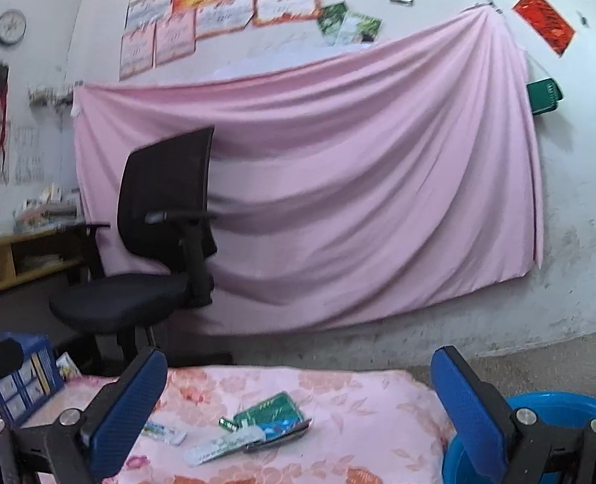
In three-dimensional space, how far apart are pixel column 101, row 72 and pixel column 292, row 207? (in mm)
From pixel column 101, row 72 to pixel column 292, row 207 it is 1209 mm.
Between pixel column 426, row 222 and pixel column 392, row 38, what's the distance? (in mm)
The distance of pixel column 426, row 222 from pixel column 392, row 38 is about 741 mm.
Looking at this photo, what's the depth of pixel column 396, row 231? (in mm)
Pixel column 396, row 231 appears at a camera distance of 1032 mm.
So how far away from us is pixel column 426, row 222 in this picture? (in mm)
From the lens, pixel column 426, row 222 is about 994 mm away.
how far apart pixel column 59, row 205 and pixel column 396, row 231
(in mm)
A straight line from pixel column 59, row 205 to pixel column 396, row 231 would be 1352 mm long.
